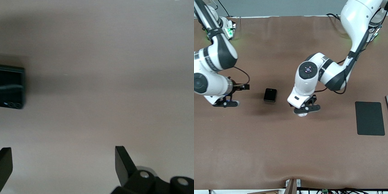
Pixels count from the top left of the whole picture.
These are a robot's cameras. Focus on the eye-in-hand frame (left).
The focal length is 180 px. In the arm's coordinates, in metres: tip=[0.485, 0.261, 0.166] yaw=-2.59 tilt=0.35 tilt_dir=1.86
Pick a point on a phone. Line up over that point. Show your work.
Phone: at (5, 86)
Spot straight below the gripper: (76, 78)
Offset right in the image ≈ -0.128 m
Offset up in the image ≈ -0.012 m
Image right, in the arm's axes = (cos(yaw), sin(yaw)) = (cos(-2.59), sin(-2.59)) = (-0.852, -0.524)
Image up, in the arm's axes = (-sin(yaw), cos(yaw)) = (0.524, -0.852)
Move = offset right · image right + offset up · image up = -0.128 · (-0.852, -0.524) + (-0.012) · (0.524, -0.852) = (0.103, 0.077) m
Target = tip + move = (0.485, 0.261) + (0.103, 0.077) = (0.588, 0.338) m
Length of the move = √(0.103² + 0.077²) = 0.129 m
Lined up before moving (within 0.02 m)? 0.129 ≥ 0.02, so no
